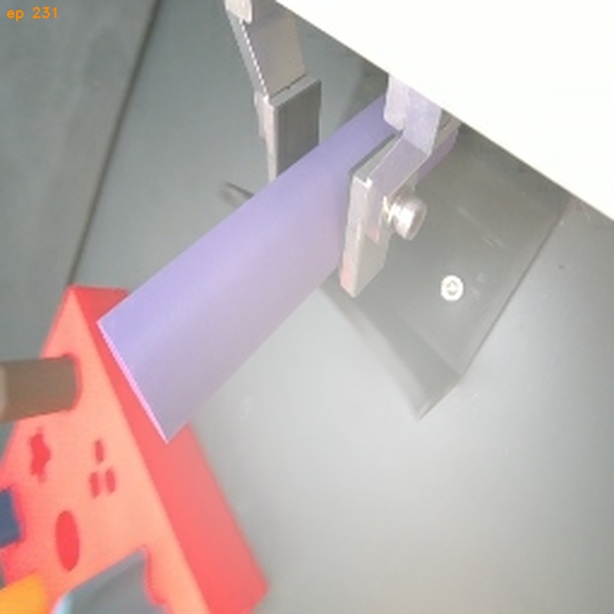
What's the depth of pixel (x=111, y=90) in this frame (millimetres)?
333
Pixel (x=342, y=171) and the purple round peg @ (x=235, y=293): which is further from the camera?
pixel (x=342, y=171)
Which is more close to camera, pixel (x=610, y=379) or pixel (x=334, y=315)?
pixel (x=610, y=379)
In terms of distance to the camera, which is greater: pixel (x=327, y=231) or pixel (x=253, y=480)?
pixel (x=253, y=480)
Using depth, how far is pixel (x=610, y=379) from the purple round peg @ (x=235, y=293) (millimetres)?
164
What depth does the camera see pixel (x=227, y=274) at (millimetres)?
118
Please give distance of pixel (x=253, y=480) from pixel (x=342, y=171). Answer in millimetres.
185
